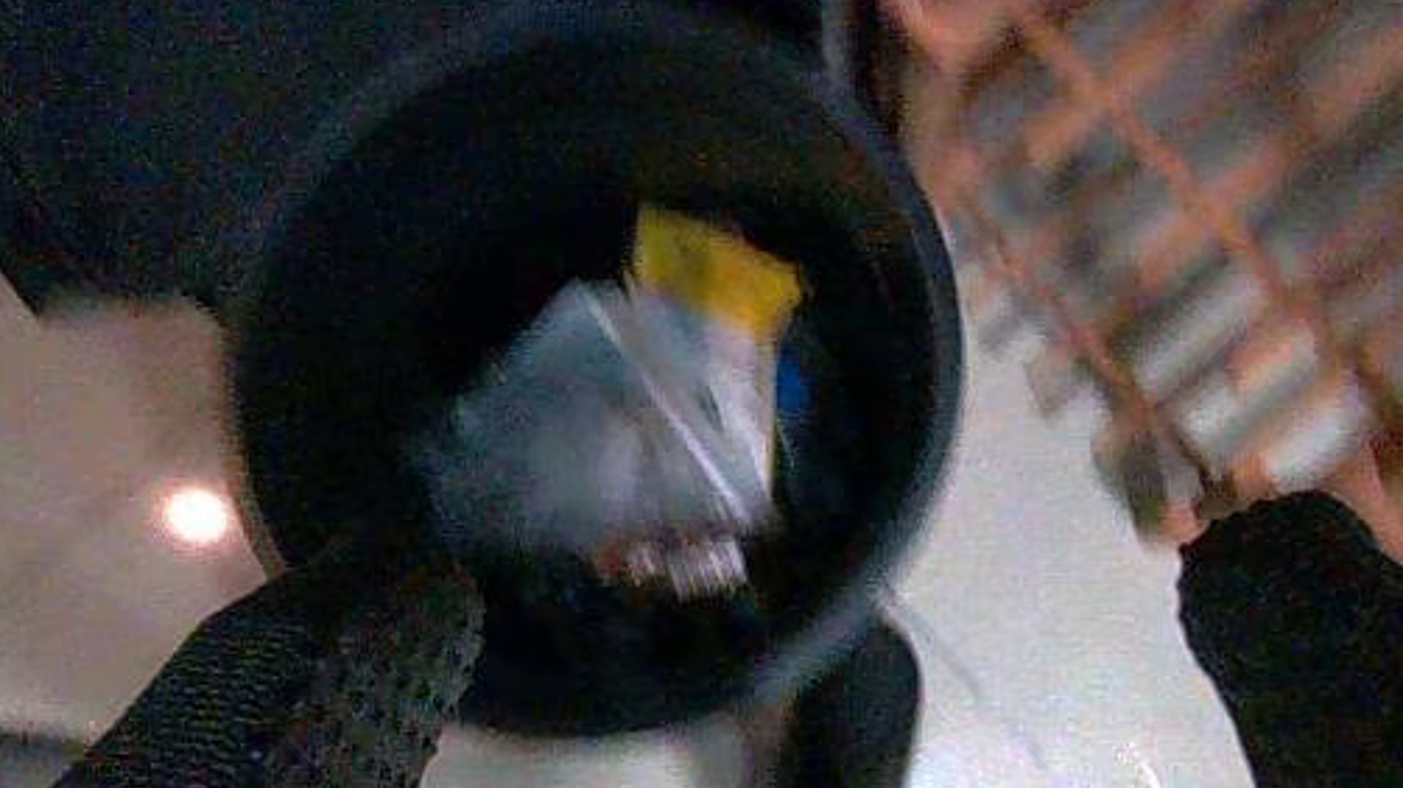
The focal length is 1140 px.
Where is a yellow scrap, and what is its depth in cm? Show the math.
Pixel: (722, 275)
Edge pixels: (634, 236), (792, 307)
Size in pixels = sqrt((792 - 634)**2 + (307 - 236)**2) = 173 px
Actual size ~ 7.1 cm
Depth = focal length * actual size / size in pixels = 1140 * 7.1 / 173 = 46.8 cm
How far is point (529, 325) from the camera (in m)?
0.511
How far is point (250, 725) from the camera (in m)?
0.067
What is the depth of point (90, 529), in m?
0.649
